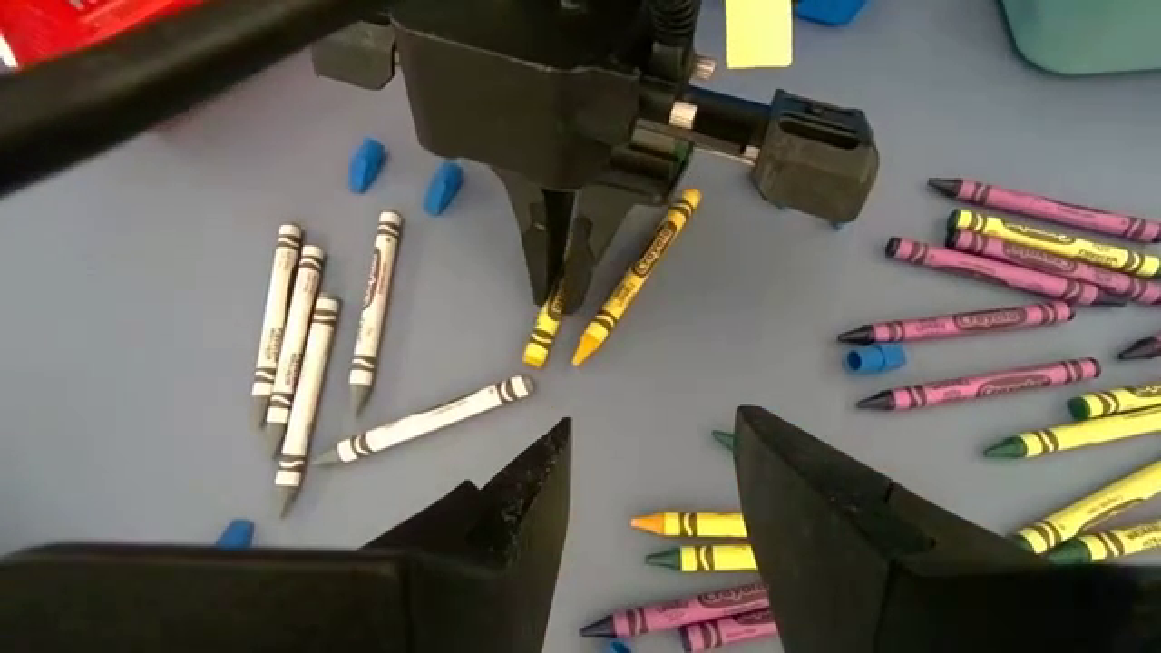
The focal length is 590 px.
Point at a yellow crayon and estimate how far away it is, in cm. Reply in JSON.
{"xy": [686, 209], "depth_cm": 25.2}
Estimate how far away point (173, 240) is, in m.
0.27
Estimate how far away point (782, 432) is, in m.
0.09
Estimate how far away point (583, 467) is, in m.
0.23
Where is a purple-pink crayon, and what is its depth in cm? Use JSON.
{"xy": [1062, 372], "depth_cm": 22.2}
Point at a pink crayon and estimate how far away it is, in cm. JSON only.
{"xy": [933, 256], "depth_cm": 23.9}
